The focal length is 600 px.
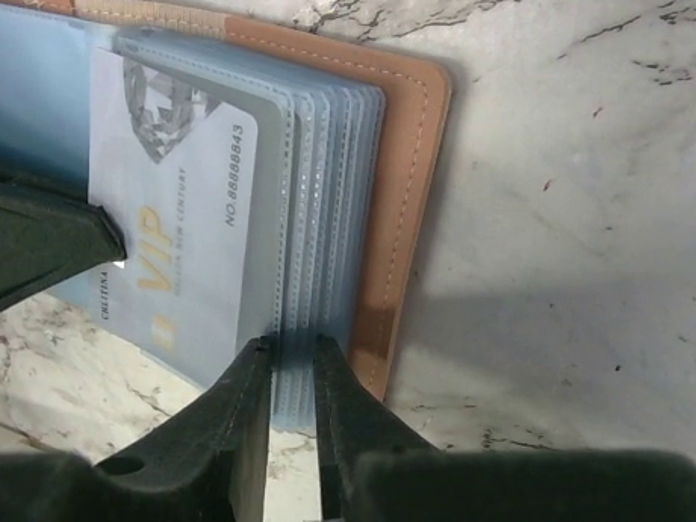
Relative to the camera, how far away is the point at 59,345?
0.251 meters

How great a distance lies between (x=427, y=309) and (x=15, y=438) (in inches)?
10.48

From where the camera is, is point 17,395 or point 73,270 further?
point 17,395

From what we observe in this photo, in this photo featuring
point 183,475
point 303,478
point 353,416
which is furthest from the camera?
point 303,478

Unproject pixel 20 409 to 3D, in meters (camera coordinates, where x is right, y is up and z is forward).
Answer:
(-0.171, -0.078, 0.299)

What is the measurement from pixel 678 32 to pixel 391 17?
0.175ft

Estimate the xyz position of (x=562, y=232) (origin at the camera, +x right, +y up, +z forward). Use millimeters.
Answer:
(44, 6, 123)

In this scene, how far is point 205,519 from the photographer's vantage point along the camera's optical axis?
6.1 centimetres

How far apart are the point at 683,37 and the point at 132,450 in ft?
0.355

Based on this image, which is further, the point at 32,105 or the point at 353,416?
the point at 32,105

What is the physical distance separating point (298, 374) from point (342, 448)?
0.233 feet

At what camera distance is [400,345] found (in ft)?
0.510

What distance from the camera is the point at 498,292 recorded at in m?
0.136

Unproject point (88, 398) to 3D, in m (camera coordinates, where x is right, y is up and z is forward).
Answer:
(-0.115, -0.061, 0.255)

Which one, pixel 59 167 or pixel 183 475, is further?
pixel 59 167

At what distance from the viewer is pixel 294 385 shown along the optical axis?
0.150 metres

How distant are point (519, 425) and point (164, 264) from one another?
3.90 inches

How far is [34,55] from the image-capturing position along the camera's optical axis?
0.155m

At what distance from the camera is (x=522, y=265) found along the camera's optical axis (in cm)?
13.0

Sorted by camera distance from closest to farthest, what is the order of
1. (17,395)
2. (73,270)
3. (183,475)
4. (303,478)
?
(183,475)
(73,270)
(303,478)
(17,395)

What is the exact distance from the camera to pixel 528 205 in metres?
0.125

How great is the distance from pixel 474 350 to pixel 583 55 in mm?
70

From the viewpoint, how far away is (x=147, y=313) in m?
0.166
